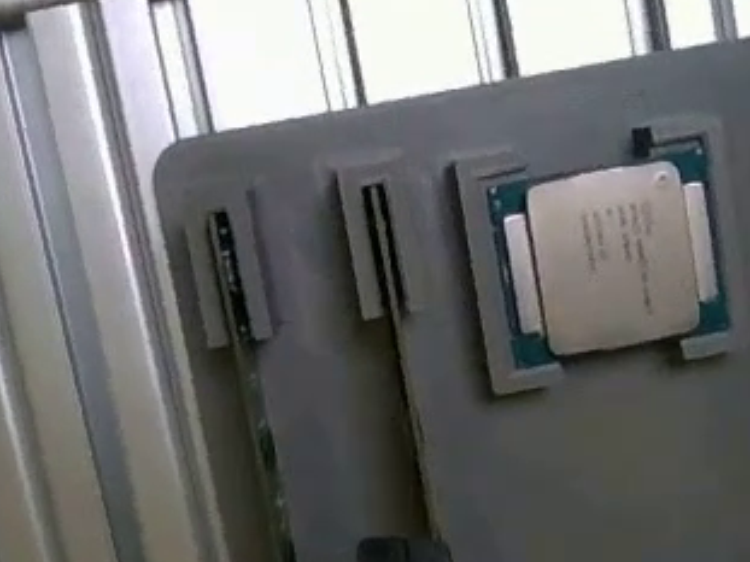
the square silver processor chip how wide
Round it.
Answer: 0.04 metres
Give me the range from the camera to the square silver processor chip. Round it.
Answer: That's 0.23 metres.
